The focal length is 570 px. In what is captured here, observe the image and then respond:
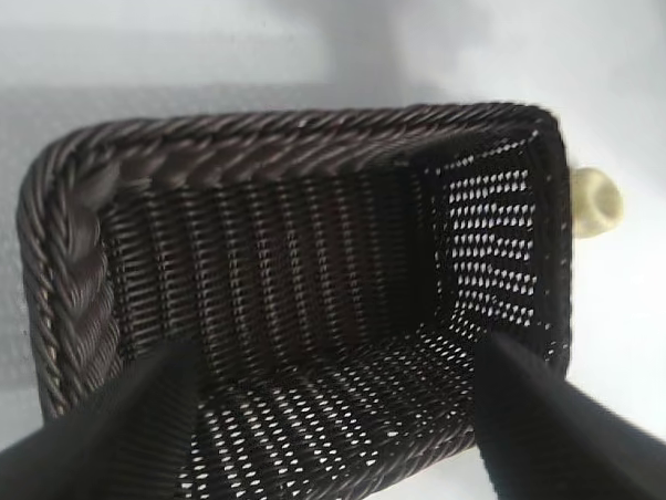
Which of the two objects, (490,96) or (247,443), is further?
(490,96)

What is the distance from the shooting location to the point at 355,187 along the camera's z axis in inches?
13.97

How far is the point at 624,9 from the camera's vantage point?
1.599 ft

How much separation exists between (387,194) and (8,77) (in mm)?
215

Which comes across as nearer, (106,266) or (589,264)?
(106,266)

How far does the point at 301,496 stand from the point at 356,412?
0.202 feet

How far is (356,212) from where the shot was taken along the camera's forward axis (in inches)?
14.04

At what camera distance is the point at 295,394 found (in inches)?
12.71

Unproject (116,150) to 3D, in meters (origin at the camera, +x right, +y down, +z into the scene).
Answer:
(-0.076, -0.035, 0.201)

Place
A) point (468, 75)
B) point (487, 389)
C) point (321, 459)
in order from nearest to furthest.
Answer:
point (487, 389) < point (321, 459) < point (468, 75)

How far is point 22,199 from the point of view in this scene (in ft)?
0.63

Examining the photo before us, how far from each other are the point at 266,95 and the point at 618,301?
14.78 inches

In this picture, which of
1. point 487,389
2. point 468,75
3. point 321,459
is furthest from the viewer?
point 468,75

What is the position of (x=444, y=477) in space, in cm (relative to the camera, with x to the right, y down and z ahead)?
(8.3, 16.9, 42.9)

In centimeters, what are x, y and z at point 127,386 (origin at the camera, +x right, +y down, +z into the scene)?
(-3.1, 2.1, 8.9)

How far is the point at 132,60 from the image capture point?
0.975ft

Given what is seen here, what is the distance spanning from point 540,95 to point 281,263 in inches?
10.10

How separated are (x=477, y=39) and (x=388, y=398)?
261mm

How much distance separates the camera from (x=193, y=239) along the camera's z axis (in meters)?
0.31

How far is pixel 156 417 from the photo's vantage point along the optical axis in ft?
0.28

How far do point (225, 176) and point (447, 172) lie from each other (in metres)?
0.15

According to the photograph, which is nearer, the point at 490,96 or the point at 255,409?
the point at 255,409

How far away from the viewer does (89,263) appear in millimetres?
243
